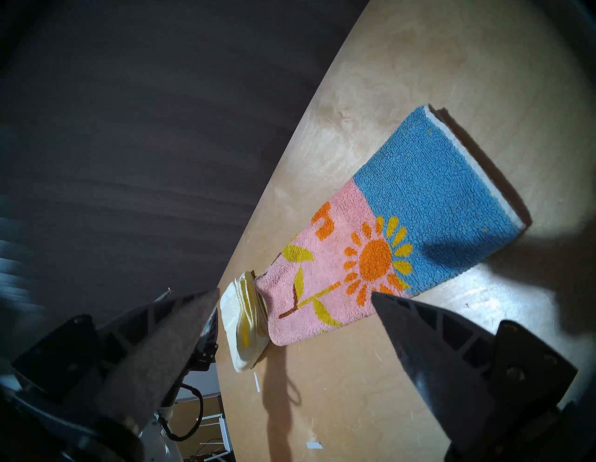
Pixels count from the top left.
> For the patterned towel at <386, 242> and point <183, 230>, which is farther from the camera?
point <183, 230>
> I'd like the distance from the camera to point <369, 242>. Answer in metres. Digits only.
0.244
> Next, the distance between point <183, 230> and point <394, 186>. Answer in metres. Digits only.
1.312
